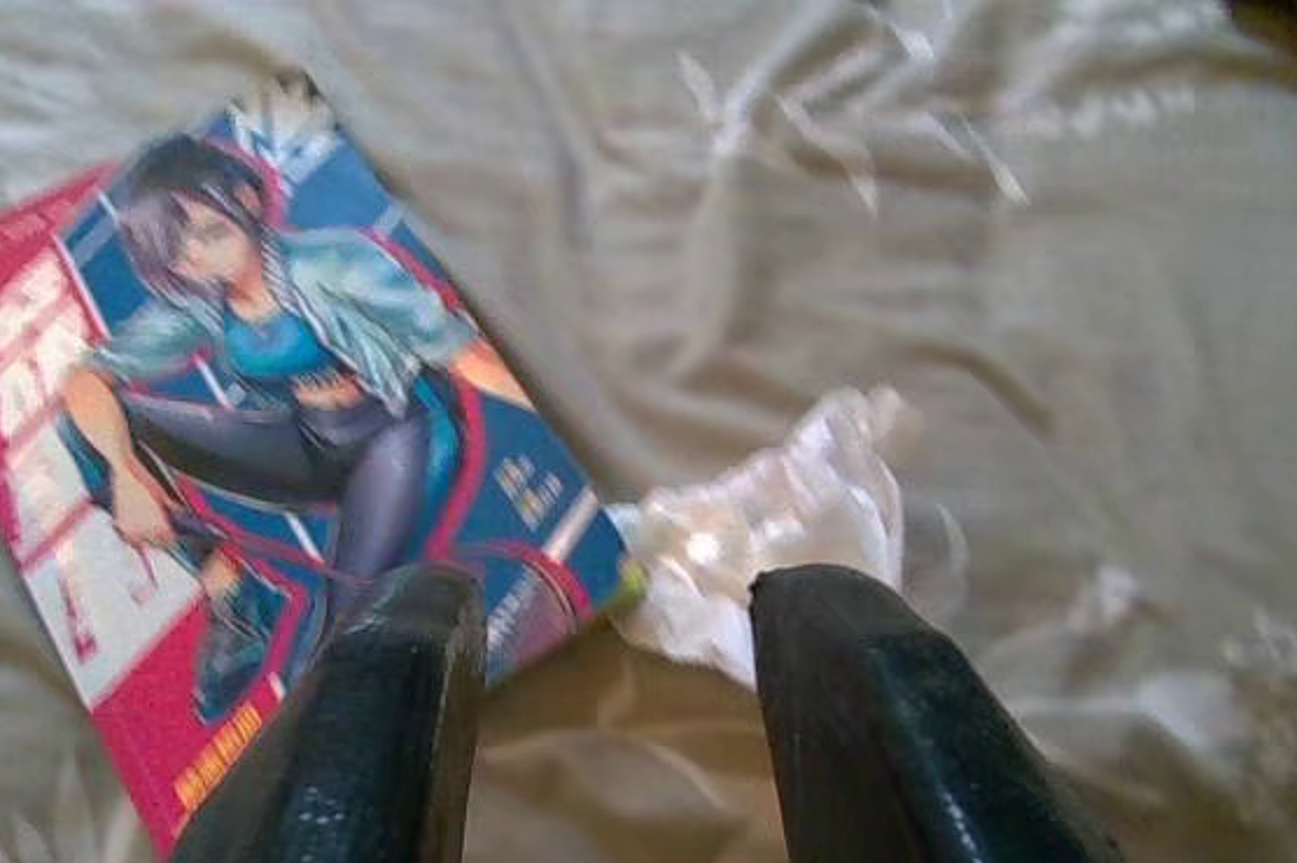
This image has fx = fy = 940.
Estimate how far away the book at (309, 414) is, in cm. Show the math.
True span ≈ 14.0 cm
Edges: (17, 565), (477, 328)
Span in pixels = √((477 - 17)² + (565 - 328)²) = 517 px
Depth = focal length × true span / span in pixels = 940 × 14.0 / 517 = 25.5 cm
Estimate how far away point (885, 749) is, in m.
0.065
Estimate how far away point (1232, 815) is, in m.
0.263
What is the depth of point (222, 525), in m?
0.250
